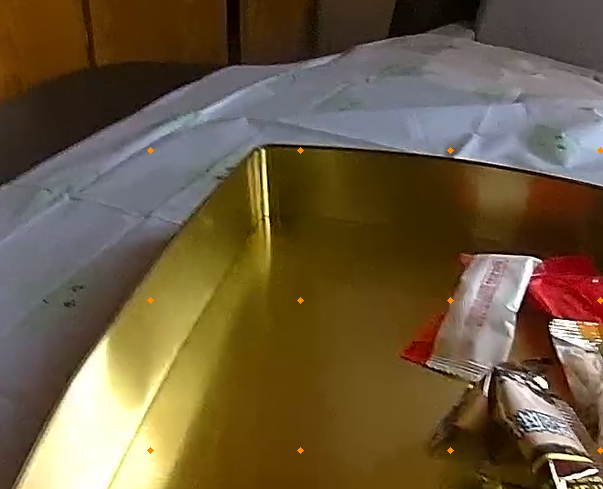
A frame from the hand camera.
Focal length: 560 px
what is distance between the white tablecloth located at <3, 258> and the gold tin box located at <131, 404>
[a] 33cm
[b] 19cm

b

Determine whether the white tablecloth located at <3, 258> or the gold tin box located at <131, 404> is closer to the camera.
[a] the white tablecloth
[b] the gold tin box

b

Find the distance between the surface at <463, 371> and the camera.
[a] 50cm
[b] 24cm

b

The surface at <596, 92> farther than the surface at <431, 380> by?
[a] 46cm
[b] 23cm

a

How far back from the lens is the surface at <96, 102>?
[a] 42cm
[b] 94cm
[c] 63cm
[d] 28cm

c

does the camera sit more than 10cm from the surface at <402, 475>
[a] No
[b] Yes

b

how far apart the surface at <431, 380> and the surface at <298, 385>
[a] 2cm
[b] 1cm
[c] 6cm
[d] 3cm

c

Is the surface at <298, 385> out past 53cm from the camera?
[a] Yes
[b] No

b

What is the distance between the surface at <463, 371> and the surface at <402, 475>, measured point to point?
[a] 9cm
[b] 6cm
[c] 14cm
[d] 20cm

b

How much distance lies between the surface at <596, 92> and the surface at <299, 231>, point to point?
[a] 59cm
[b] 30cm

a

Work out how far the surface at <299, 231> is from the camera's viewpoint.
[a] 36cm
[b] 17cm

a

